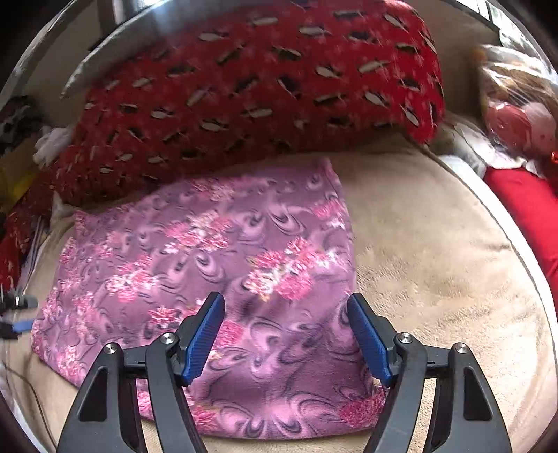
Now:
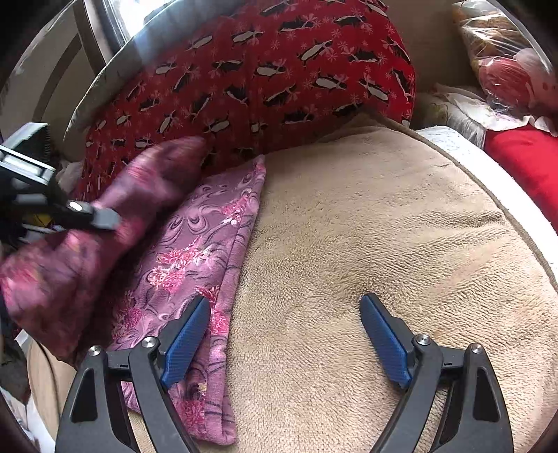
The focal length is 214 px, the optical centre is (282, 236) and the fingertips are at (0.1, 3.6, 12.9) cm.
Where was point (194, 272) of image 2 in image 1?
[327, 276]
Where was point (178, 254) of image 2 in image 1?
[278, 257]
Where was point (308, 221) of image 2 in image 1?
[395, 232]
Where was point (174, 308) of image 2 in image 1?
[311, 315]
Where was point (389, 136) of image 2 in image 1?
[429, 165]
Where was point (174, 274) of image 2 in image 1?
[293, 279]
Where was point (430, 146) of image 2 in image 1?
[457, 178]
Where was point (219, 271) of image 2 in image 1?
[352, 274]
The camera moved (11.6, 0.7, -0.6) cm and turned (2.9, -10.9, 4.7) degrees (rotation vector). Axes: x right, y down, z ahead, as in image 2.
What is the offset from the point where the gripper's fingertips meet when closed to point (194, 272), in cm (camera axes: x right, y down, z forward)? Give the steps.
Match in image 1: (327, 276)
Lens distortion: small
With the camera's turn undone = (327, 276) rotated by (-2.9, 10.9, -4.7) degrees = (377, 284)
Parallax in x = 377 - 194 = 183 px
Pixels from centre = 377 - 282 = 95 px
Depth = (focal length · move right - pixels from centre · move ahead) / parallax = (214 · 11.6 - 95 · (-0.6)) / 183 = (2482.4 - (-57)) / 183 = 2539.4 / 183 = 13.9 cm
Right of the camera ≈ -6.1 cm
Down from the camera ≈ 2.5 cm
Offset = (right, down, depth) - fingertips = (-6.1, 2.5, 13.9) - (0.1, 3.6, 12.9) = (-6.2, -1.1, 1.0) cm
Between the fingers? no
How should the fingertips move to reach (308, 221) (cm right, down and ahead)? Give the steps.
Match in image 1: (395, 232)
Lens distortion: too large to triangulate
Depth ≈ 16.0 cm
Right of the camera = (x - centre x) · depth / focal length = (308 - 282) · 16.0 / 214 = 1.9 cm
Down from the camera = (y - centre y) · depth / focal length = (221 - 236) · 16.0 / 214 = -1.1 cm
Offset = (right, down, depth) - fingertips = (1.9, -1.1, 16.0) - (0.1, 3.6, 12.9) = (1.8, -4.7, 3.1) cm
Between the fingers? no
